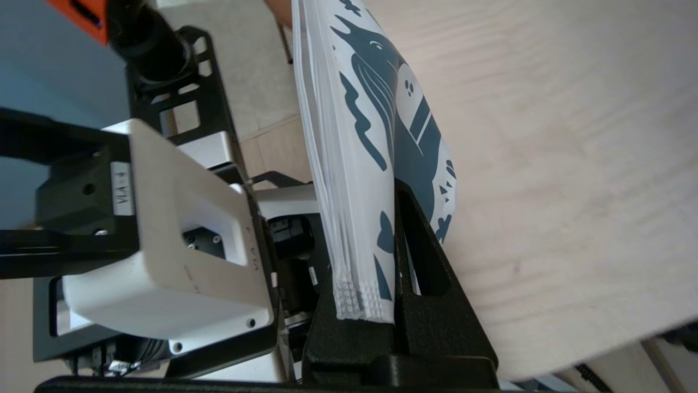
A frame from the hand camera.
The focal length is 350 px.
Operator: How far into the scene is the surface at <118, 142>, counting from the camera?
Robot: 0.249 meters
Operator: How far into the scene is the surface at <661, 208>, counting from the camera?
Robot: 0.250 meters
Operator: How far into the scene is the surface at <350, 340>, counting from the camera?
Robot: 0.074 meters
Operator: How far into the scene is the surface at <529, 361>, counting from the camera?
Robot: 0.237 meters
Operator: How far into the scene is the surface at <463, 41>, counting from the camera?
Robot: 0.322 meters
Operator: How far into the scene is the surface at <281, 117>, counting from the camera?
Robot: 1.273 meters
